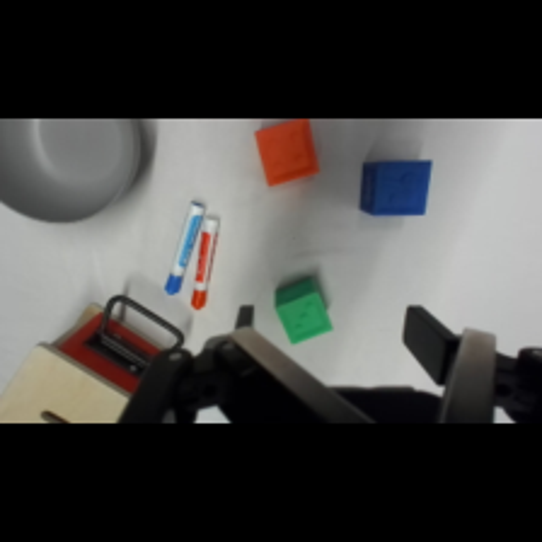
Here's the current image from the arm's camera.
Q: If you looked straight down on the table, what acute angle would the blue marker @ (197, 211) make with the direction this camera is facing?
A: 21 deg
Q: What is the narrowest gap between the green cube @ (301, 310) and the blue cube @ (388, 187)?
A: 98 mm
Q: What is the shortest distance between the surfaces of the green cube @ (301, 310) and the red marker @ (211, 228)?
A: 86 mm
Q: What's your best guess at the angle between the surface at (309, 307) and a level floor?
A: 2 deg
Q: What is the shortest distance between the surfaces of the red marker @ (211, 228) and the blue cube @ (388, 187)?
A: 166 mm
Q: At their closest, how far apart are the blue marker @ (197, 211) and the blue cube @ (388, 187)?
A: 182 mm
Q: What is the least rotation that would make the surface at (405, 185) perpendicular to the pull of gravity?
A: 3 deg
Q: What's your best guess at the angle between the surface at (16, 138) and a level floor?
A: 35 deg
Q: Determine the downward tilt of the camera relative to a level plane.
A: 74 deg
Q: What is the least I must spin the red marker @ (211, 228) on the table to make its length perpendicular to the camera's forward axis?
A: 77 deg
